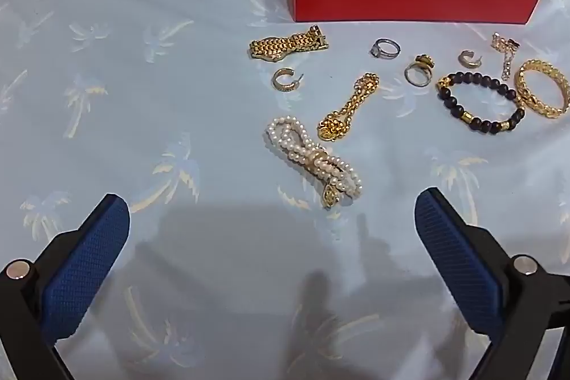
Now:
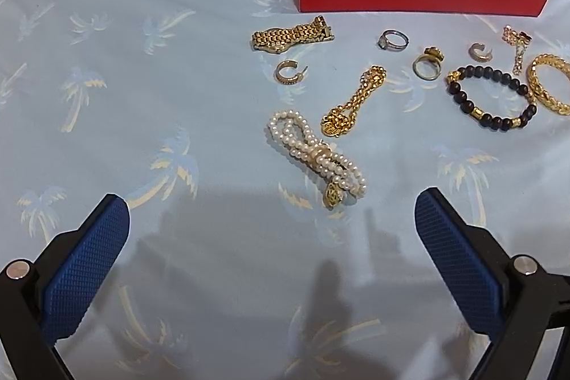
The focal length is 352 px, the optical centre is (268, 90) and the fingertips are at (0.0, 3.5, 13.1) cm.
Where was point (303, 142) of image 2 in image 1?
[301, 146]
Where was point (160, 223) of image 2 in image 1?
[160, 226]
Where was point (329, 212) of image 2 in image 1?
[327, 212]
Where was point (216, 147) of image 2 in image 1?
[217, 151]
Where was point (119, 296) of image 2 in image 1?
[123, 297]
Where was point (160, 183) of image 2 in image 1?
[163, 186]
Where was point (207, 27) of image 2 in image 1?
[206, 36]
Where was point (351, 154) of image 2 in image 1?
[347, 156]
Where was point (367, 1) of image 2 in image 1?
[360, 11]
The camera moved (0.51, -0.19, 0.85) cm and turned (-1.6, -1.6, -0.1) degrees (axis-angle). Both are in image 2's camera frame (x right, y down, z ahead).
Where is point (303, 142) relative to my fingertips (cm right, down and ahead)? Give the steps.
In image 1: (301, 146)
Lens distortion: small
Corrected for the turn = (301, 146) rotated by (1.6, 1.6, 0.1) degrees = (311, 136)
Shift in x = 311 - 303 = 8 px, too small to triangulate
Depth by eye ≈ 19.7 cm
Right of the camera = (x - centre x) * depth / focal length = (303 - 268) * 19.7 / 352 = 2.0 cm
Down from the camera = (y - centre y) * depth / focal length = (142 - 90) * 19.7 / 352 = 2.9 cm
Offset = (right, down, depth) - fingertips = (2.0, 2.9, 19.7) - (0.0, 3.5, 13.1) = (2.0, -0.6, 6.6) cm
Between the fingers? no
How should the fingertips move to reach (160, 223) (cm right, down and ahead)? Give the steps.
In image 1: (160, 226)
Lens distortion: too large to triangulate
Depth by eye ≈ 17.2 cm
Right of the camera ≈ -5.8 cm
Down from the camera ≈ 7.1 cm
Offset = (right, down, depth) - fingertips = (-5.8, 7.1, 17.2) - (0.0, 3.5, 13.1) = (-5.8, 3.6, 4.1) cm
Between the fingers? no
